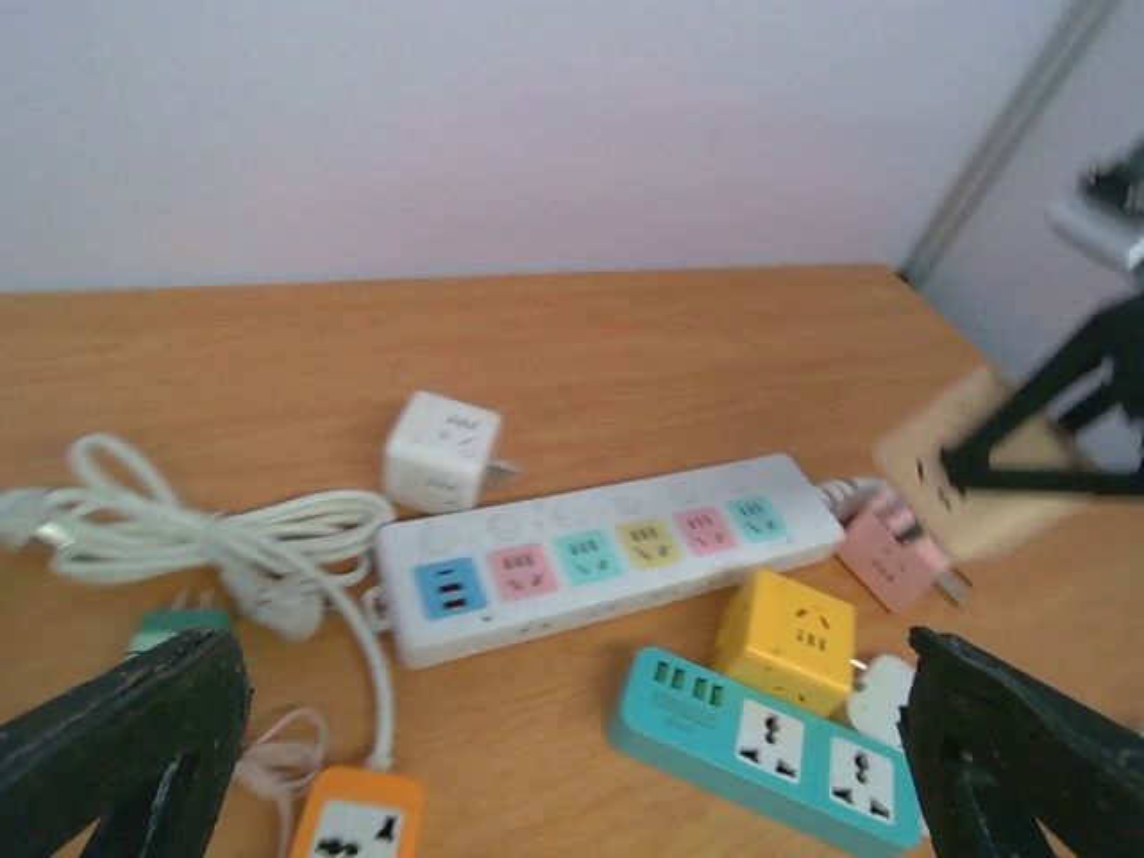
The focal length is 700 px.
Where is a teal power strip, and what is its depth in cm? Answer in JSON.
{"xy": [799, 769], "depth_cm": 35.0}
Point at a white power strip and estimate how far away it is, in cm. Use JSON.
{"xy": [487, 580], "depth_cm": 38.9}
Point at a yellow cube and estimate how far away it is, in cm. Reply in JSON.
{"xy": [783, 642], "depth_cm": 36.6}
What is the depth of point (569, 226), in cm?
64.4
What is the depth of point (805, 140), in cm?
66.9
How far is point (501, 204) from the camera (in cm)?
60.2
